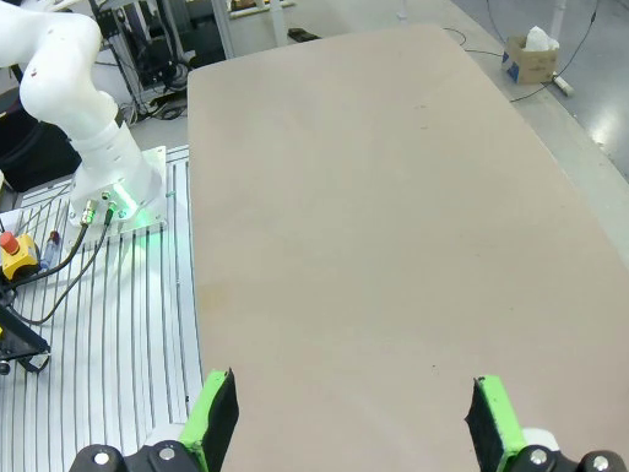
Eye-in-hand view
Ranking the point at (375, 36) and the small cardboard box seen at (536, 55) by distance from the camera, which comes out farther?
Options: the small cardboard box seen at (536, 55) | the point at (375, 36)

the small cardboard box seen at (536, 55)

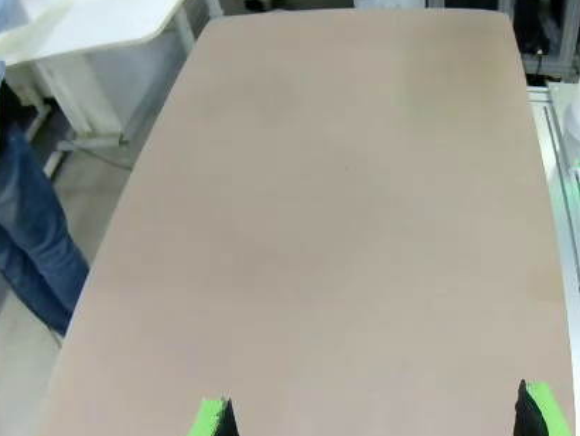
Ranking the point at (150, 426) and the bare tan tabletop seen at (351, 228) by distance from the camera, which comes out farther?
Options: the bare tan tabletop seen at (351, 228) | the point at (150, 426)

the bare tan tabletop seen at (351, 228)

